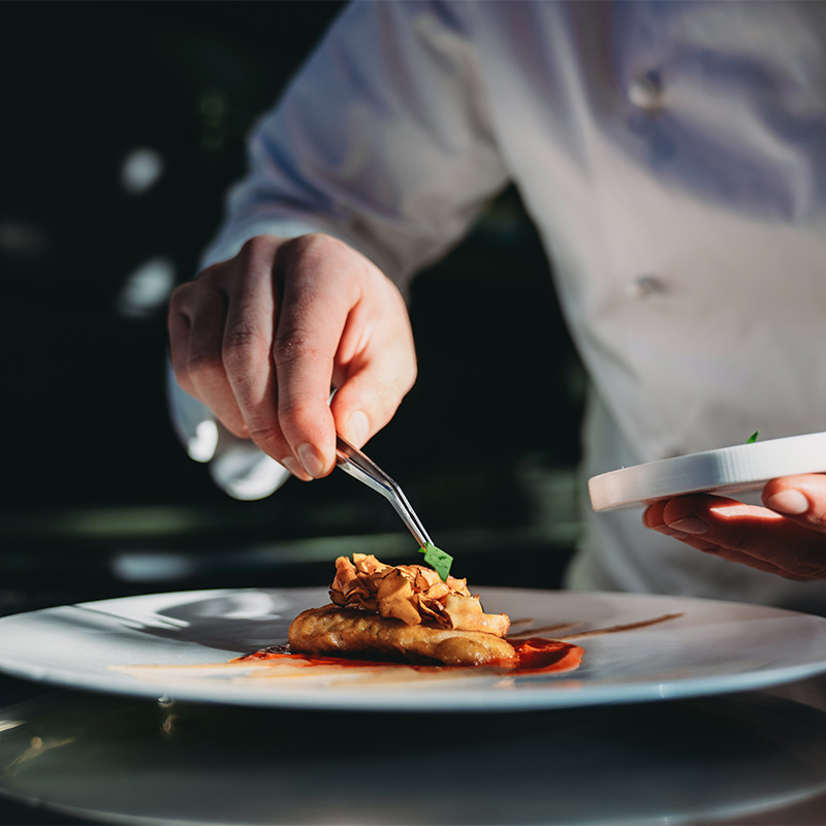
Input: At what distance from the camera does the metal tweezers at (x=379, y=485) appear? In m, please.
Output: 0.480 m
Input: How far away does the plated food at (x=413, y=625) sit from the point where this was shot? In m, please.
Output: 0.439 m
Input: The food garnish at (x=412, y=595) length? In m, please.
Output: 0.067 m
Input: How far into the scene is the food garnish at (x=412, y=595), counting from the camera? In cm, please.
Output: 44.9 cm
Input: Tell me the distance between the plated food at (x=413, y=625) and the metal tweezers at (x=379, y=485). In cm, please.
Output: 6.4 cm
